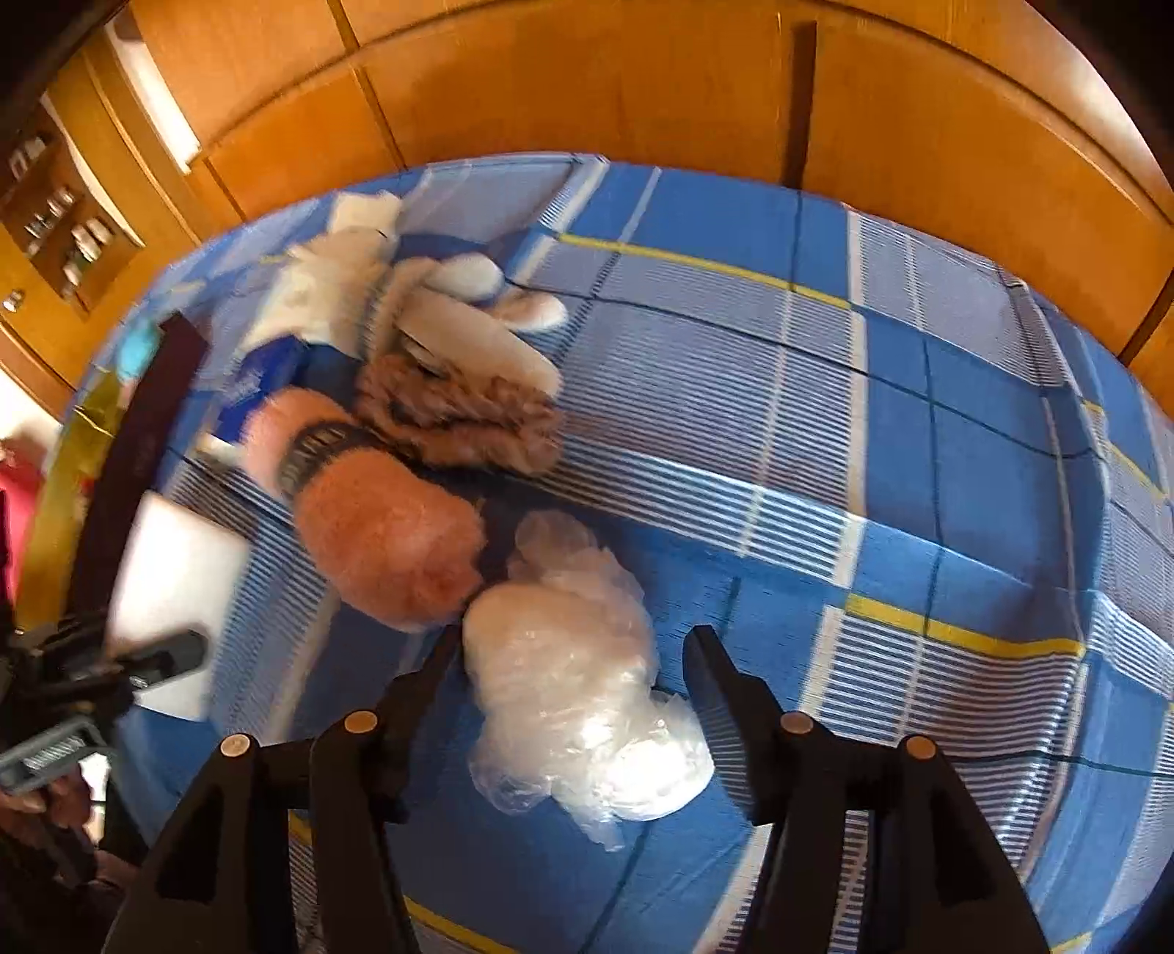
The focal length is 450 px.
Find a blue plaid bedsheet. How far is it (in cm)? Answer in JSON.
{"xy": [841, 445], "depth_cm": 15.8}
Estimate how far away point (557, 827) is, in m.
0.116
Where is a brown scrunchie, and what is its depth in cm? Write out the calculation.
Position in the image: (450, 419)
Opposite edges: (447, 466), (469, 375)
Span in pixels = √((469 − 447)² + (466 − 375)²) = 94 px
Real span ≈ 3.3 cm
Distance from the camera = focal length × real span ÷ span in pixels = 450 × 3.3 ÷ 94 = 15.8 cm
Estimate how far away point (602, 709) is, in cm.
9.4
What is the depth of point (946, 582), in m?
0.128
